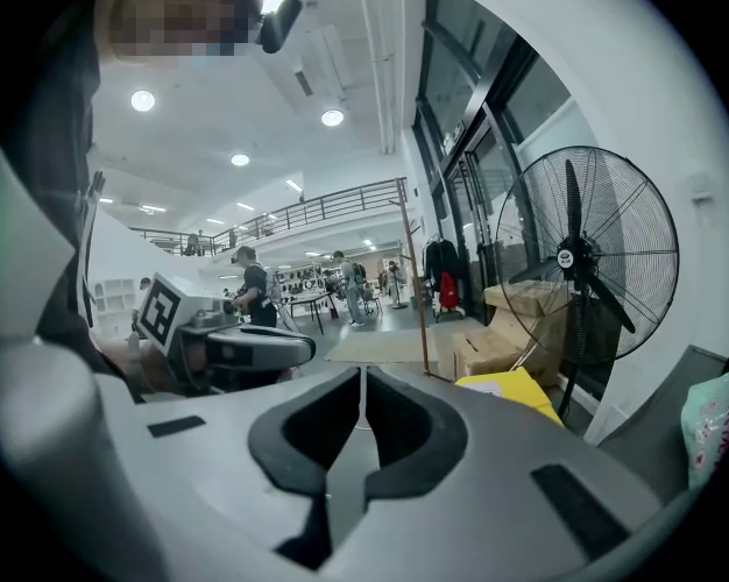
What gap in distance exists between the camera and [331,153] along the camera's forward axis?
405.0 centimetres

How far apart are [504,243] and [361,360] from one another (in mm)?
2197

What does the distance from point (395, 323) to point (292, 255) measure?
383.3 cm

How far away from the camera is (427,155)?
10.800 ft

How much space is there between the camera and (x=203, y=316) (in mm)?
152

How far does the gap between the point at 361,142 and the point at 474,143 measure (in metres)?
3.62

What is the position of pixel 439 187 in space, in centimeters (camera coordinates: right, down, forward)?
(155.7, -211.7, 313.6)

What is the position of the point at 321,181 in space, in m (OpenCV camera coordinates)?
(-1.231, -3.177, 4.480)

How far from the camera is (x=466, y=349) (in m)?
1.11

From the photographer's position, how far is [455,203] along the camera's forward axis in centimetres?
264.9

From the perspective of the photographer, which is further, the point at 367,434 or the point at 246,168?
the point at 246,168

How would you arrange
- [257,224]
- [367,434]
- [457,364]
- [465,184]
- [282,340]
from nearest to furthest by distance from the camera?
[282,340] < [367,434] < [457,364] < [465,184] < [257,224]

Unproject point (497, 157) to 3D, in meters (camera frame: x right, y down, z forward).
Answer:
(1.390, -1.367, 1.276)

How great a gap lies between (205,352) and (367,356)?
7.537 ft

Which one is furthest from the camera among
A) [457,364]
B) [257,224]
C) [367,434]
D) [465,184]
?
[257,224]

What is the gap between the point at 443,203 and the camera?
3.36 meters

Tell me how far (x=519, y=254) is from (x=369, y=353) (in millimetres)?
2130

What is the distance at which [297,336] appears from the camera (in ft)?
0.58

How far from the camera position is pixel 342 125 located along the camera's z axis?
3.44 metres

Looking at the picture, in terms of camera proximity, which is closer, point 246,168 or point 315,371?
point 315,371

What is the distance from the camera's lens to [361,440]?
1.03m

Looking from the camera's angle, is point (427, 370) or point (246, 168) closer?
point (427, 370)

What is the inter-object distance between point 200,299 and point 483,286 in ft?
8.95
